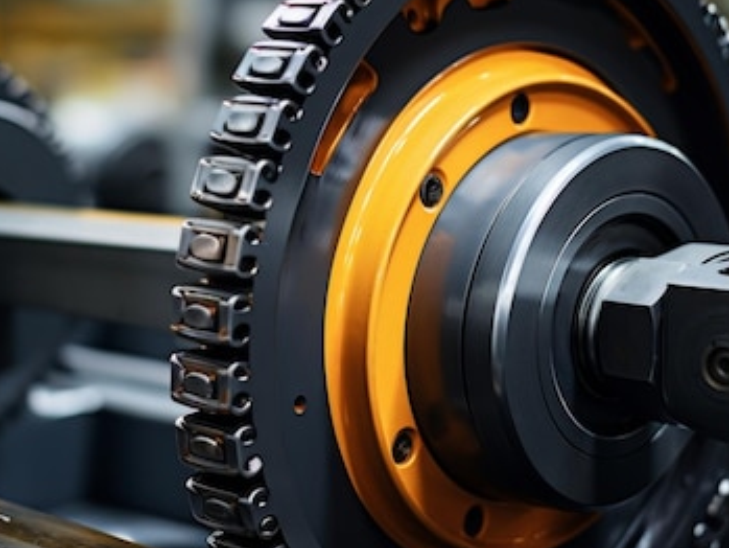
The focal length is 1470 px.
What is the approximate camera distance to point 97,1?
743 cm

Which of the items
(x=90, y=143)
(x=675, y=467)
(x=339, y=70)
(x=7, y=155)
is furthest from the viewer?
(x=90, y=143)

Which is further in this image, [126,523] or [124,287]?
[126,523]

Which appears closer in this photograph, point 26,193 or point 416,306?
point 416,306

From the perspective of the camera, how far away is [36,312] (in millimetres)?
1587

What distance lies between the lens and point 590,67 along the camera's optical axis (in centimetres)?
119

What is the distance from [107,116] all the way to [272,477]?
3.06 m

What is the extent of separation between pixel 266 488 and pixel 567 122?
15.9 inches

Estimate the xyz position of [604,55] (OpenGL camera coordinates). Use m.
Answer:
(0.19, 0.18, -1.20)

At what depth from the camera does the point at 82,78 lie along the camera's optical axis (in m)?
7.46

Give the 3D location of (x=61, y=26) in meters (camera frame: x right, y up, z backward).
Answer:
(-1.51, 1.23, -7.24)

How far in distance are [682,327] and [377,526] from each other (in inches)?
10.1

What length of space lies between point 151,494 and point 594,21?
87 centimetres

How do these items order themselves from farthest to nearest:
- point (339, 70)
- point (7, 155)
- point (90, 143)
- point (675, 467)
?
1. point (90, 143)
2. point (7, 155)
3. point (675, 467)
4. point (339, 70)

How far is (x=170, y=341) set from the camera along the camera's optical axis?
215 centimetres

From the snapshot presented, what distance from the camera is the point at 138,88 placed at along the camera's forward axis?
735 centimetres

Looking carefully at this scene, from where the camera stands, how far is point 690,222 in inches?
44.3

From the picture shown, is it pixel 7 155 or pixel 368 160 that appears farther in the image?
pixel 7 155

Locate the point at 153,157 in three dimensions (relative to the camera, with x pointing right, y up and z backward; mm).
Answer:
(-424, 233, -2943)

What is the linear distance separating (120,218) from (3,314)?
25cm

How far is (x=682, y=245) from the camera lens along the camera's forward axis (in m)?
1.11

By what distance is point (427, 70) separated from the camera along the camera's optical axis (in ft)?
3.47

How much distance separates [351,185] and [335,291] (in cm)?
7
